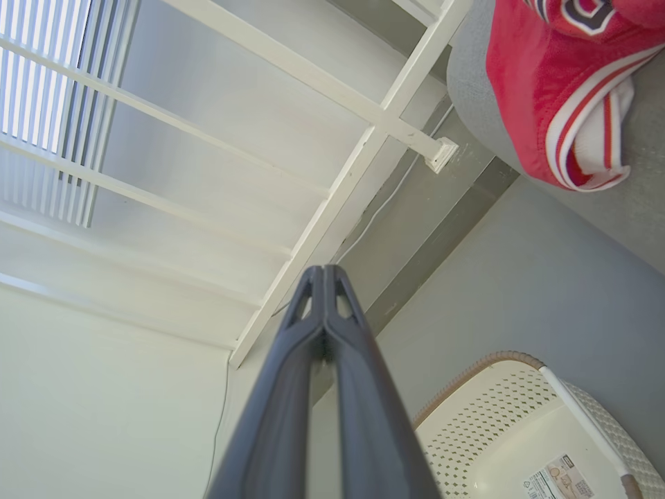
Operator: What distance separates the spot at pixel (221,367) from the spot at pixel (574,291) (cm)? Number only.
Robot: 94.7
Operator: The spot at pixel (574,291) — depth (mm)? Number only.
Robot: 506
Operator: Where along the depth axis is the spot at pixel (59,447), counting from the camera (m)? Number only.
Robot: 0.827
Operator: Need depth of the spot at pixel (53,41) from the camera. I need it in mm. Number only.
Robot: 646
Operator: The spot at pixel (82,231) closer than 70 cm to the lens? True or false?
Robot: False.
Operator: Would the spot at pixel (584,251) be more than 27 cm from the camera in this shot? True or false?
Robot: True.
